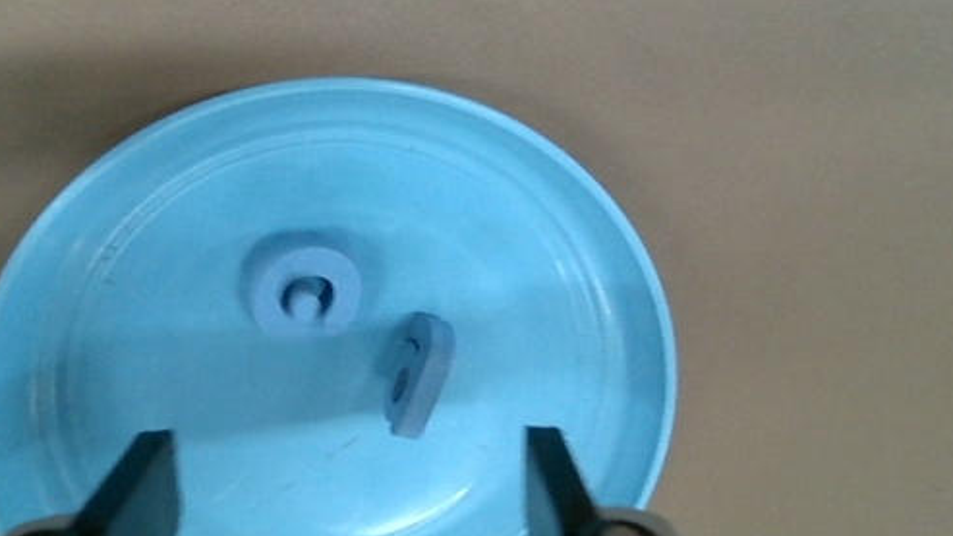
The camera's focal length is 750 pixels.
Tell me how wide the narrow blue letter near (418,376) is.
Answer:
roughly 15 millimeters
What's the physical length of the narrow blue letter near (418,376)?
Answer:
roughly 36 millimeters
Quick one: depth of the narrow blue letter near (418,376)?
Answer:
roughly 220 millimeters
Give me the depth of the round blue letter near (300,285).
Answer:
roughly 217 millimeters
